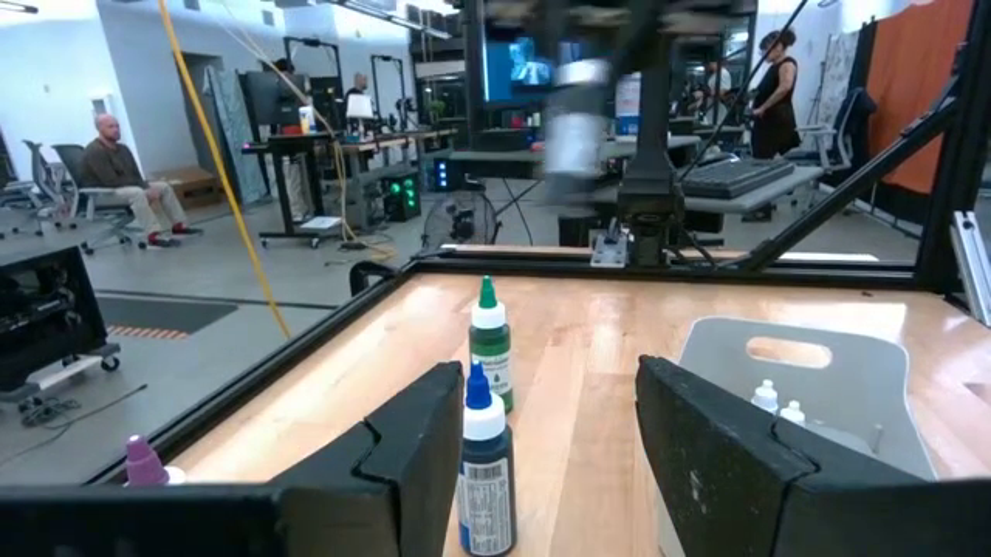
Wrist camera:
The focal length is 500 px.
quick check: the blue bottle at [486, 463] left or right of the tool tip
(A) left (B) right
A
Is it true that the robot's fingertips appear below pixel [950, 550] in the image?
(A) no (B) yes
A
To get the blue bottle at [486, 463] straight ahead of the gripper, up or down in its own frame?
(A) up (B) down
B
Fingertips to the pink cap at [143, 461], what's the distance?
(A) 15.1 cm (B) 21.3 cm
B
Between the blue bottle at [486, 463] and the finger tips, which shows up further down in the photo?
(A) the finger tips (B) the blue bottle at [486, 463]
B
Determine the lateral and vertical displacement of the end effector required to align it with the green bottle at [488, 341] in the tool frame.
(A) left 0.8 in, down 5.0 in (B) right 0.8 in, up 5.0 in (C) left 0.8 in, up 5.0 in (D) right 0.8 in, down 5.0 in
A
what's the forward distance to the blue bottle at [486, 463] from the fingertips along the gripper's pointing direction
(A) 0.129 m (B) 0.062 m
A
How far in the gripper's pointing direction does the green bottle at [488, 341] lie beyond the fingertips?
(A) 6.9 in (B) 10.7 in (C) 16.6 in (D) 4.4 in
B
